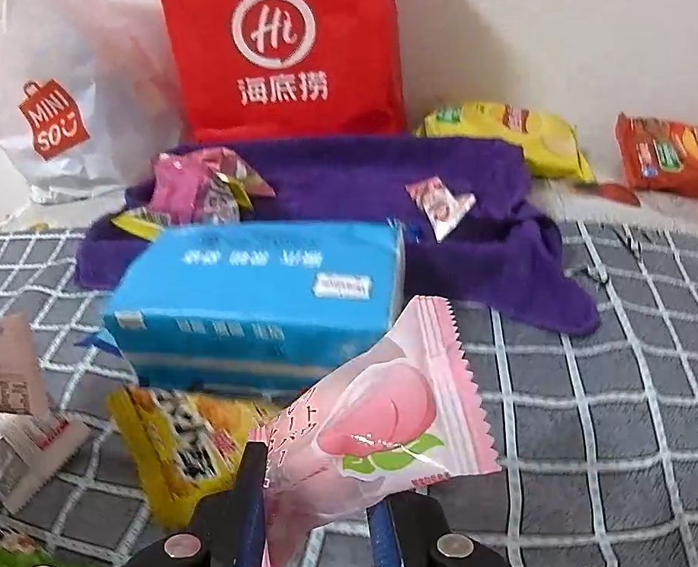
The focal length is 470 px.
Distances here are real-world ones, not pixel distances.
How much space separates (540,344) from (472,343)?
0.041m

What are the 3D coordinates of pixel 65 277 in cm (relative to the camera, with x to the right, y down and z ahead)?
(-24.2, -1.1, 35.4)

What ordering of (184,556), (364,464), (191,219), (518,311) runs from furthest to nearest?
1. (191,219)
2. (518,311)
3. (364,464)
4. (184,556)

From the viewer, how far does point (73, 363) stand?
0.890 ft

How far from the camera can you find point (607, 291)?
0.944ft

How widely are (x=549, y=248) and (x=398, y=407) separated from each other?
0.820ft

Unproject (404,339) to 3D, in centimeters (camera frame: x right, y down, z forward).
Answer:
(1.2, 1.2, 10.2)

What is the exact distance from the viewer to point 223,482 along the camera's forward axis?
17.2 cm

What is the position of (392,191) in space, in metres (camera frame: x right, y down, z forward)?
(0.040, -0.083, 0.418)

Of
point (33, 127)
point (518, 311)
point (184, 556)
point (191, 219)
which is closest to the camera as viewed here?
point (184, 556)

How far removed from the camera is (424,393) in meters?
0.090

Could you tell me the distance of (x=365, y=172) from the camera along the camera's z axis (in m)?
0.452

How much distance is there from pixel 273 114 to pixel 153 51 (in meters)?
0.192

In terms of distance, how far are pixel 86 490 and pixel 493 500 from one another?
19.9 cm

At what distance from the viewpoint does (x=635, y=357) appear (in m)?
0.239

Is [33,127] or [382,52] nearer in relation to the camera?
[382,52]

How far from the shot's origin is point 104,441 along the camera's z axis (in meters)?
0.221

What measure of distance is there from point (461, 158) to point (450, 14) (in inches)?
7.74

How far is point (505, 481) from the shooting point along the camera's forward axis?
0.628 ft

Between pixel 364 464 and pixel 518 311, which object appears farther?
pixel 518 311

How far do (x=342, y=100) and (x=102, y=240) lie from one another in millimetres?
260

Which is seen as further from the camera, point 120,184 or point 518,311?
point 120,184

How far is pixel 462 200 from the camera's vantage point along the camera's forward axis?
316mm
